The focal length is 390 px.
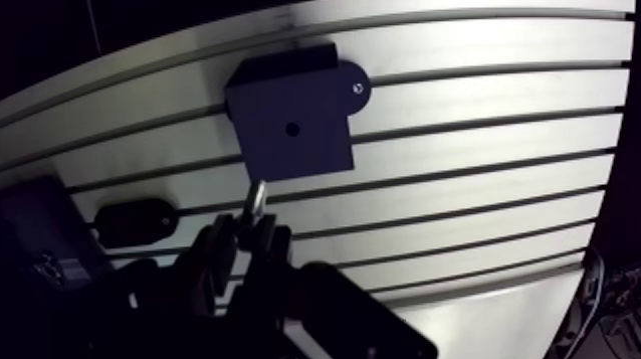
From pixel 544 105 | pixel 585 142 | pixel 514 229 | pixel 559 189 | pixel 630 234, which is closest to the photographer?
pixel 544 105

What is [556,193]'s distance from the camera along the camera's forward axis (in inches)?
14.74

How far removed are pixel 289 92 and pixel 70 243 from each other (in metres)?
0.32

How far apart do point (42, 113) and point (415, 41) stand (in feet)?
1.17

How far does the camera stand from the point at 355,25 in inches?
11.24

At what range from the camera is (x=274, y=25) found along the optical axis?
0.915 ft

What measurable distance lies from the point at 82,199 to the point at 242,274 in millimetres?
202

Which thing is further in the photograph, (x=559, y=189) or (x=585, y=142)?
(x=559, y=189)

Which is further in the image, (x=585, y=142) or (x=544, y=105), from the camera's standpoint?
(x=585, y=142)

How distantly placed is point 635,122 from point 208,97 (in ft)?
6.00

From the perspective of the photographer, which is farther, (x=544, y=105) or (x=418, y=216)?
(x=418, y=216)

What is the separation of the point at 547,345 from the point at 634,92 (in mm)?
1373

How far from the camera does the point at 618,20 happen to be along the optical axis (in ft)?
0.86

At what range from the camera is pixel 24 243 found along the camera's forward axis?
0.39 meters

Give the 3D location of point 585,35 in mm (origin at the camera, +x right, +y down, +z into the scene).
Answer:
(242, -134, 273)

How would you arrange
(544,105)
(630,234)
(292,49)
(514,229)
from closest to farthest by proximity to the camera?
1. (292,49)
2. (544,105)
3. (514,229)
4. (630,234)

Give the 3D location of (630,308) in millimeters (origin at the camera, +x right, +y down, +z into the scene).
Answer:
(1916, 771, 1700)

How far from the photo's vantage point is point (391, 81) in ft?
1.02

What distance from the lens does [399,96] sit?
1.026 feet

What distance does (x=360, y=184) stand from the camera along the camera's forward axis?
366 mm

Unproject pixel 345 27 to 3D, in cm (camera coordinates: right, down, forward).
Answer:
(1.9, -11.9, 28.6)

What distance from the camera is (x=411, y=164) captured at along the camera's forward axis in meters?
0.35

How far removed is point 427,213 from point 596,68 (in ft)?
0.76
